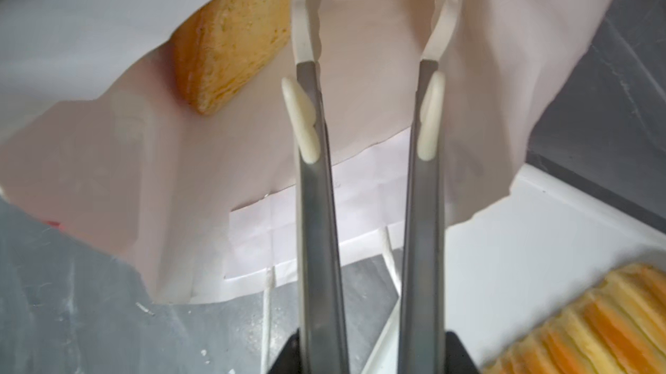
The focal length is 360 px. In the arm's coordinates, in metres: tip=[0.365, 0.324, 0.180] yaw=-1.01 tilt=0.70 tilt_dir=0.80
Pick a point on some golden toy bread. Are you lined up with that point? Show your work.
Golden toy bread: pixel (596, 357)
Where the gripper would land if lowered straight down: (367, 350)
Error right in the image ≈ 0.100 m
Error up in the image ≈ -0.036 m
Image right, in the arm's axes = (cos(yaw), sin(yaw)) = (cos(-1.01), sin(-1.01)) = (0.532, -0.847)
Image up, in the arm's axes = (-sin(yaw), cos(yaw)) = (0.847, 0.532)
Move = error right × image right + error up × image up = 0.100 × (0.532, -0.847) + (-0.036) × (0.847, 0.532) = (0.023, -0.104) m
New position = tip + move = (0.365, 0.324) + (0.023, -0.104) = (0.388, 0.220) m
Distance to move = √(0.023² + (-0.104)²) = 0.107 m
Lined up (within 0.02 m)? 0.107 ≥ 0.02, so no
